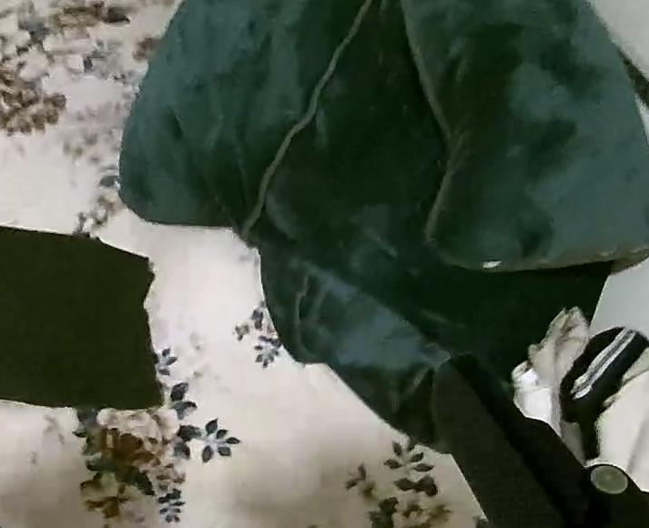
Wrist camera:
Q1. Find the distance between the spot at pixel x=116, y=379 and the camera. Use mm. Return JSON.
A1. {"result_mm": 682}

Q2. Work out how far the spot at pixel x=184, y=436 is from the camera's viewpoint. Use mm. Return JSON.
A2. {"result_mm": 669}

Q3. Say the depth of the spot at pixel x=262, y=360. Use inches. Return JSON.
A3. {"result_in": 30.6}

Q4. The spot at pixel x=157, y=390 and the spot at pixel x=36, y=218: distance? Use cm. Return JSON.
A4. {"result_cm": 35.7}

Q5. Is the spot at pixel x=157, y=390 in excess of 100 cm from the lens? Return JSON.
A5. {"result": false}

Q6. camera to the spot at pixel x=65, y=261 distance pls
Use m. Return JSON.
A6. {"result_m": 0.765}

